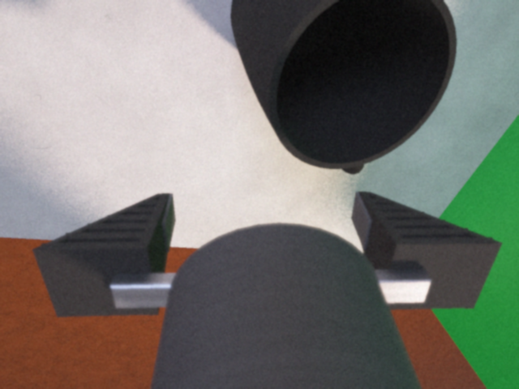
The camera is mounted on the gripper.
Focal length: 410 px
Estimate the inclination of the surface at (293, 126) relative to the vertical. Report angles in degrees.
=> About 2°
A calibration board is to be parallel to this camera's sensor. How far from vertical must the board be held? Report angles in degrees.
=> About 47°
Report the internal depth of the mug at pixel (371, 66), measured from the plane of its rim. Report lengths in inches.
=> About 4.2 inches
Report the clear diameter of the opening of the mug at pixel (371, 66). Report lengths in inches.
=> About 3.2 inches
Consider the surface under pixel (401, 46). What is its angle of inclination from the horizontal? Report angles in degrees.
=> About 87°
